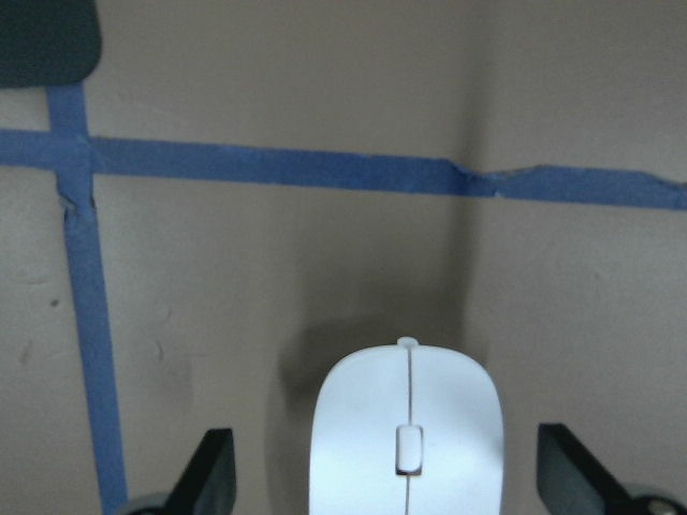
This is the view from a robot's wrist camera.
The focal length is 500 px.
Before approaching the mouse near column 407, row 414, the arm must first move 5 millimeters right and 17 millimeters up.
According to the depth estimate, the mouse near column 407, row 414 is 138 millimeters from the camera.
